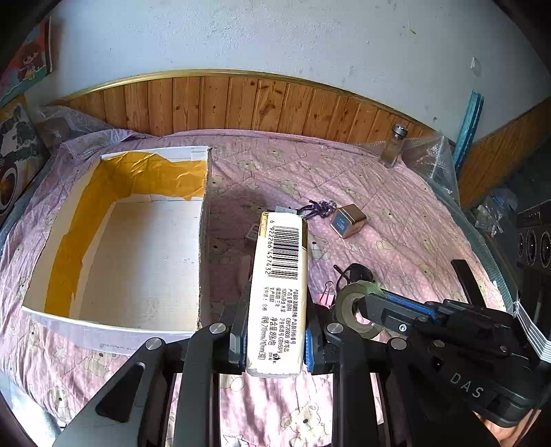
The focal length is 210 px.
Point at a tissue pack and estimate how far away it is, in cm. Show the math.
Location: (279, 292)
Edge pixels: (249, 292), (307, 297)
Apparent span = sqrt((307 - 249)^2 + (297 - 292)^2) = 58 px
Real span: about 2.4 cm
Depth = focal length * real span / apparent span = 210 * 2.4 / 58 = 8.7 cm
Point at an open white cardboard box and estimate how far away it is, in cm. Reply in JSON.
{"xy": [131, 248], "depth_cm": 30.2}
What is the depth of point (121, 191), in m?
0.343
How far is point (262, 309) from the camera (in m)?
0.081
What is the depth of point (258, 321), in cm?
7.8
